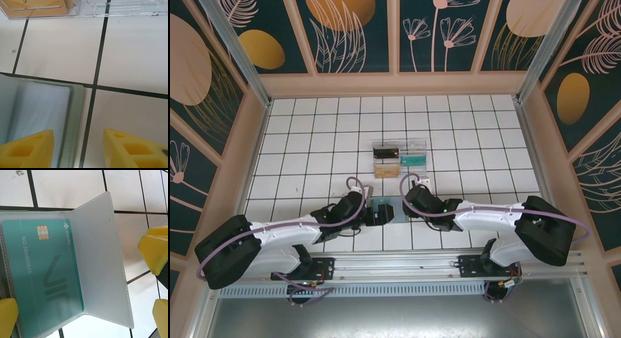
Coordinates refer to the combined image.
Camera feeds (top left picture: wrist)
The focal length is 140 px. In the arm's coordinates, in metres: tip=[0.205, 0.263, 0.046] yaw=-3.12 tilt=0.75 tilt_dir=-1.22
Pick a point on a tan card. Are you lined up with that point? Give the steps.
Tan card: at (44, 8)
Where the gripper would land if lowered vertically: (90, 131)
Error right in the picture ≈ -0.045 m
Error up in the picture ≈ 0.138 m
Picture right, in the arm's axes = (cos(yaw), sin(yaw)) = (cos(-3.12), sin(-3.12)) = (-1.000, -0.022)
Picture up, in the arm's axes = (-sin(yaw), cos(yaw)) = (0.022, -1.000)
Move = error right × picture right + error up × picture up = -0.045 × (-1.000, -0.022) + 0.138 × (0.022, -1.000) = (0.048, -0.137) m
New position = tip + move = (0.205, 0.263) + (0.048, -0.137) = (0.253, 0.126) m
Length of the move = √(0.048² + (-0.137)²) = 0.145 m
Lined up (within 0.02 m)? 0.145 ≥ 0.02, so no
